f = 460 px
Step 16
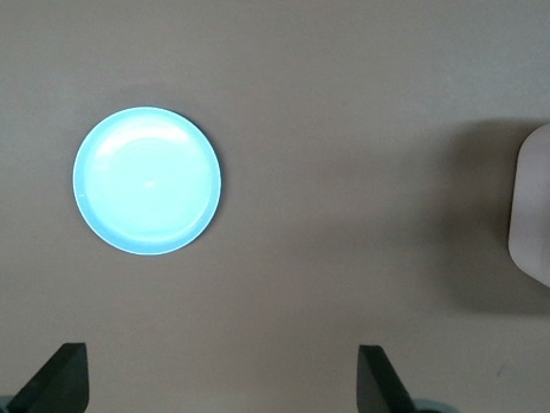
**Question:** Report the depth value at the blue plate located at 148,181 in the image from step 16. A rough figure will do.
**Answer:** About 23 inches

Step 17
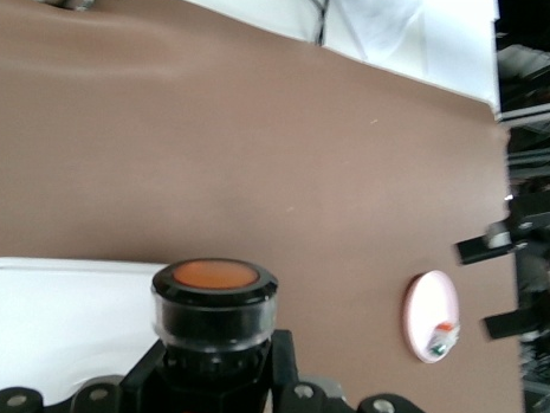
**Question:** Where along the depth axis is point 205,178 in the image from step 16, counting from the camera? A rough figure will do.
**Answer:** About 23 inches

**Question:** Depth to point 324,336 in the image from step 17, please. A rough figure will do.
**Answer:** About 30 inches

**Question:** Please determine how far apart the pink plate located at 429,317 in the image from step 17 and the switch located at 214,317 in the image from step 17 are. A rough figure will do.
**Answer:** About 37 inches

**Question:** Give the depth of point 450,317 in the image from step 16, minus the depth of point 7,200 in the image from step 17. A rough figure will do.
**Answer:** 7 inches

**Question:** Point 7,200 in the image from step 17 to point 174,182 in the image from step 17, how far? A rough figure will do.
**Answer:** About 8 inches

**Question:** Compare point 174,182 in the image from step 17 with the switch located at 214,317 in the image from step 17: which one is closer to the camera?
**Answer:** The switch located at 214,317 in the image from step 17

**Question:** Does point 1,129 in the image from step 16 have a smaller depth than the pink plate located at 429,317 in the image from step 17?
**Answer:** Yes

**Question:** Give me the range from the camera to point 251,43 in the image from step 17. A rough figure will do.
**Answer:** About 27 inches

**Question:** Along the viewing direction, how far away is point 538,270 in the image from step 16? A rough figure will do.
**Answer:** About 21 inches

